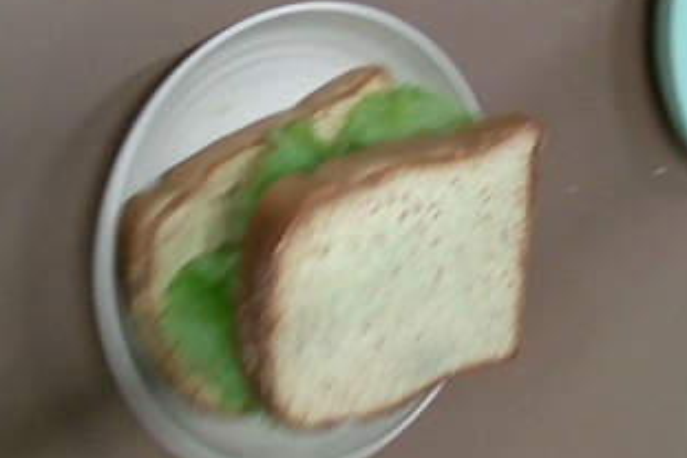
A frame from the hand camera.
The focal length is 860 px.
Along the camera's axes, how far is it from the sandwich at (323, 264) to the bread slice at (387, 257) in each of left/right, up/down and forward/back? Answer: Right: 2.3 cm, up: 0.1 cm and forward: 2.1 cm
Is the sandwich at (323, 264) more than 11 cm wide from edge to edge? Answer: Yes
